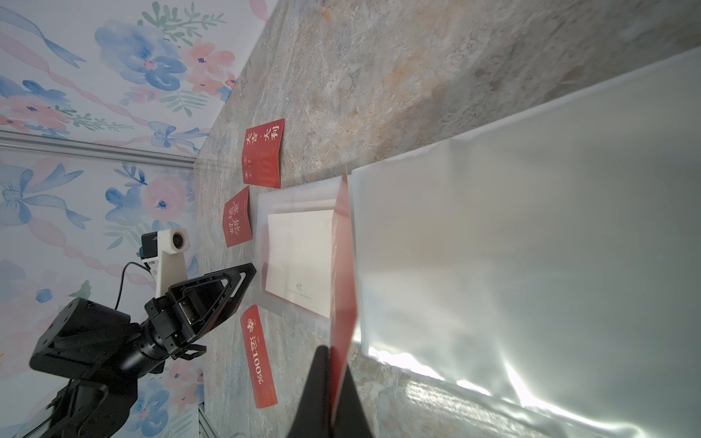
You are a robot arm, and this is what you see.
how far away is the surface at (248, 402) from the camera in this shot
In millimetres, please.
448 millimetres

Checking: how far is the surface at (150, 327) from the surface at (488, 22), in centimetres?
43.4 centimetres

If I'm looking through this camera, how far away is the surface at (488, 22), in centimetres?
15.8 centimetres

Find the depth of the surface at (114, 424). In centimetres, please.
30.4 centimetres

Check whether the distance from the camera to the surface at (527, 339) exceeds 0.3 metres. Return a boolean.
false

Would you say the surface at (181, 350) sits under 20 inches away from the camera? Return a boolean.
true

